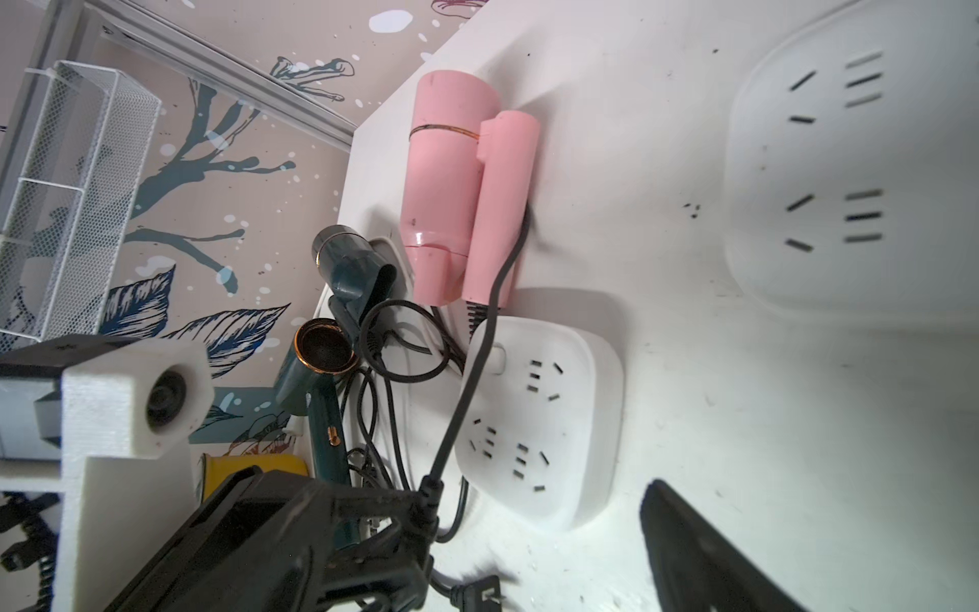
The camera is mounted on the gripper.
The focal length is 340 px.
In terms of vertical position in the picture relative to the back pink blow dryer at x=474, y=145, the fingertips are further down.
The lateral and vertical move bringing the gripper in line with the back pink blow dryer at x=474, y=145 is 1.1cm to the left and 7.1cm up.
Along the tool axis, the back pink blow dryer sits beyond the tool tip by 20.7cm.
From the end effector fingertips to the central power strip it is 8.7cm.
